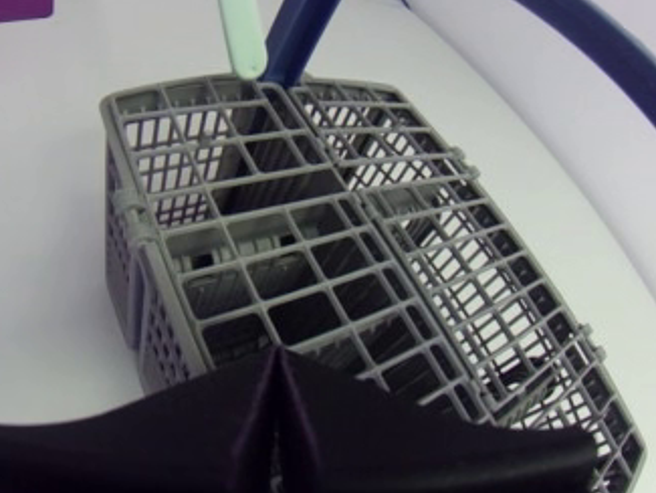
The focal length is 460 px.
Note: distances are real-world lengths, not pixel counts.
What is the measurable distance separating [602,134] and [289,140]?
53.9 centimetres

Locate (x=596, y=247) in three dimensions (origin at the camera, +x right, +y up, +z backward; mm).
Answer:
(313, -2, -469)

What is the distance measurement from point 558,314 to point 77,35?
0.429 m

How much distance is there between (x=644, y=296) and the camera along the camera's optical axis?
18.18 inches

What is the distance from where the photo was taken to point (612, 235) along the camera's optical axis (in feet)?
1.667

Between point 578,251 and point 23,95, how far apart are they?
0.539m

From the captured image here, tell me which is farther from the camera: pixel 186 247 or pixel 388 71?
pixel 388 71

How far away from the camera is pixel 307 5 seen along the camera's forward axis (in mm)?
141

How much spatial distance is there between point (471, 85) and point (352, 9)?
0.202m

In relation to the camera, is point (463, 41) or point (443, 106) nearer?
point (443, 106)

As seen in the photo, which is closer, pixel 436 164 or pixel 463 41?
pixel 436 164

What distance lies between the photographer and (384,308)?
0.135 m

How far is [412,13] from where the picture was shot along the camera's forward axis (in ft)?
2.290

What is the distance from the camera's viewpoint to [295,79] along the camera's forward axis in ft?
0.524

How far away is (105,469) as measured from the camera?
3.8 cm

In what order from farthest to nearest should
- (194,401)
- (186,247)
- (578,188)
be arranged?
1. (578,188)
2. (186,247)
3. (194,401)

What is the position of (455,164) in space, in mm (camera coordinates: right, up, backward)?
(52, 33, -181)

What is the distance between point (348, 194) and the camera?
0.145 m

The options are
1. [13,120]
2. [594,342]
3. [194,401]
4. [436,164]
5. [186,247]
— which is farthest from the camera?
[594,342]

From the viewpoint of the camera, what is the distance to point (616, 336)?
15.25 inches

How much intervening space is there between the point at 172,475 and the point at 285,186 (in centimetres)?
11.5

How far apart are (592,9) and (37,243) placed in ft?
0.882

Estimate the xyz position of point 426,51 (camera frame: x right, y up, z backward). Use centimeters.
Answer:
(14.5, 27.5, -60.3)
